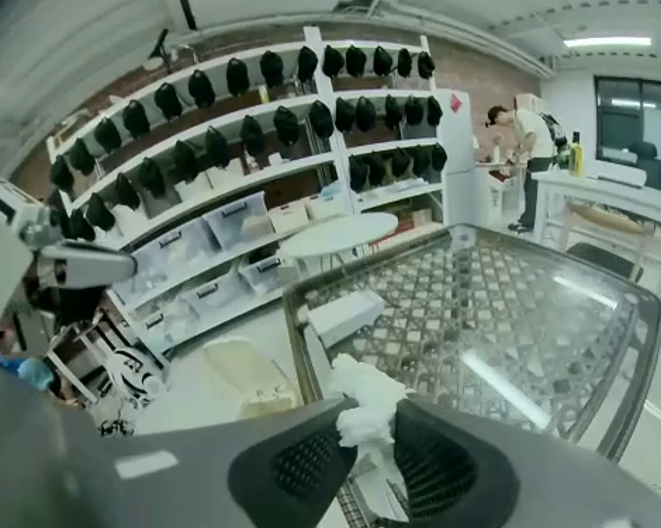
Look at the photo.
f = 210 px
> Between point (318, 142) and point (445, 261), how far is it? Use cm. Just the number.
191.4
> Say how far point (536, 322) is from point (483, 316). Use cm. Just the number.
8.8
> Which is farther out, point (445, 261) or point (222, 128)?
point (222, 128)
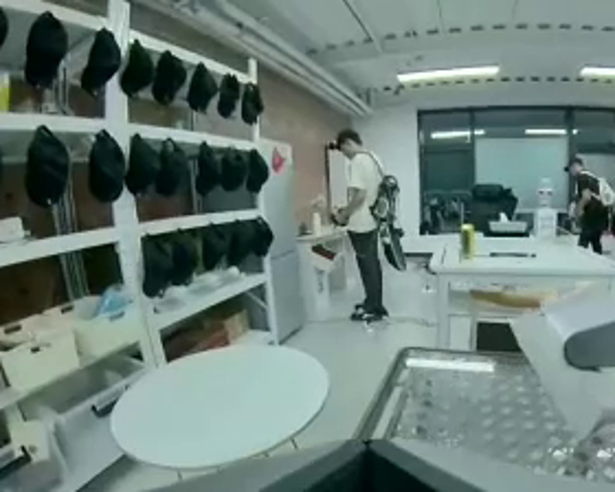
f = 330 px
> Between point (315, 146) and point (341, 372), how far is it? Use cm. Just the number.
304.9
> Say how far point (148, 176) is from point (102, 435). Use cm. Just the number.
104.0
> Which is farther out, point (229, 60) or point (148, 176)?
point (229, 60)
